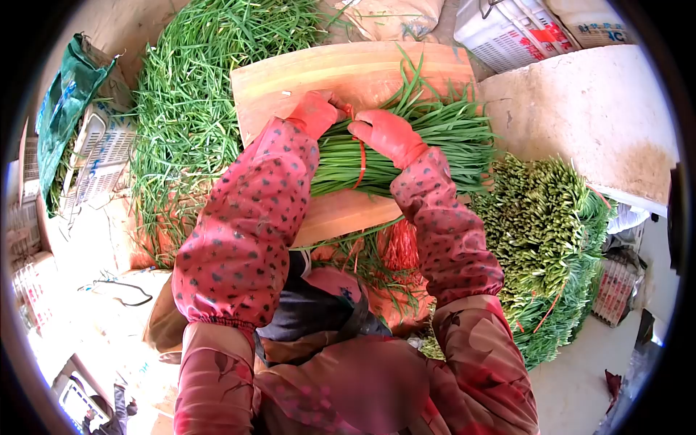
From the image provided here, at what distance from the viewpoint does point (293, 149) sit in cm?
24.9

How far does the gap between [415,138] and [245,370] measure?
1.130 ft

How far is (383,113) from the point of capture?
0.301 meters

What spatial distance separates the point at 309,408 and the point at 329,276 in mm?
538

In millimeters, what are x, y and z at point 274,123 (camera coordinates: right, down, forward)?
(-83, -112, 234)

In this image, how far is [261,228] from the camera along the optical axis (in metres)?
0.233

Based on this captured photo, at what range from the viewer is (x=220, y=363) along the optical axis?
139 millimetres

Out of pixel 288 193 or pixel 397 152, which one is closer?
pixel 288 193

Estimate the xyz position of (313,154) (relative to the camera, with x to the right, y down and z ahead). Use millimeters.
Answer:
(-43, -86, 287)

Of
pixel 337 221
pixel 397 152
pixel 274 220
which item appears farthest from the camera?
pixel 337 221

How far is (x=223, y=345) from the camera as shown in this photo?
152 millimetres

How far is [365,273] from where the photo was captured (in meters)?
0.771

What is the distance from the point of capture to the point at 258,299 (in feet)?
0.627

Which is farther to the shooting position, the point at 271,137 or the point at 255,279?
the point at 271,137

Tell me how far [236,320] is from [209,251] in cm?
7.3

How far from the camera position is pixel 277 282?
0.229 m

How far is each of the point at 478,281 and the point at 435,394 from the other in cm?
15.4

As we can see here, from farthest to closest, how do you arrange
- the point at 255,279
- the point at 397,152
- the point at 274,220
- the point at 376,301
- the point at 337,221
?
the point at 376,301 > the point at 337,221 > the point at 397,152 > the point at 274,220 > the point at 255,279

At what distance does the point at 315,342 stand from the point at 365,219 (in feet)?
0.842

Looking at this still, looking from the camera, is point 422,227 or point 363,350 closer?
point 363,350

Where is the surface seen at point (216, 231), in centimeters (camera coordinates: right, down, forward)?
(-12.7, 1.3, 19.2)

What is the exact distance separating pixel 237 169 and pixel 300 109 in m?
0.124

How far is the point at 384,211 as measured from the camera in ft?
1.517
